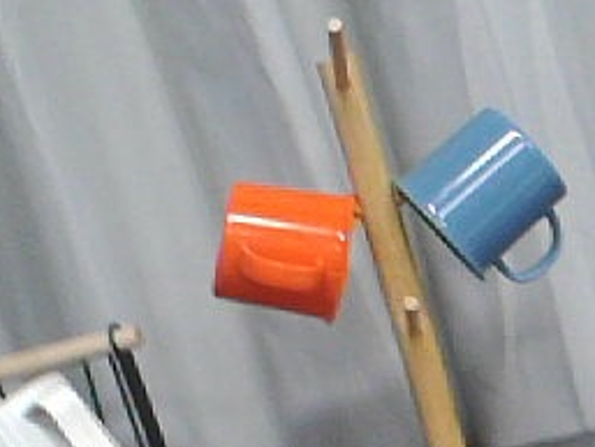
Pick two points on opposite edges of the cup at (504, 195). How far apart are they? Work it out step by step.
Actual span ~ 7.1 cm
Edge pixels: (448, 247), (546, 158)
Span in the image = sqrt((546 - 448)**2 + (247 - 158)**2) = 132 px
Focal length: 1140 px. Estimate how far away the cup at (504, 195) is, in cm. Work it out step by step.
Distance from the camera = focal length * actual span / span in the image = 1140 * 7.1 / 132 = 61.3 cm
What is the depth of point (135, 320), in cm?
83.6
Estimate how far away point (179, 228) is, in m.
0.82
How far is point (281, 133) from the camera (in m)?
0.78
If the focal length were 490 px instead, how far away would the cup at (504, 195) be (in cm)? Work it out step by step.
Distance from the camera = focal length * actual span / span in the image = 490 * 7.1 / 132 = 26.4 cm
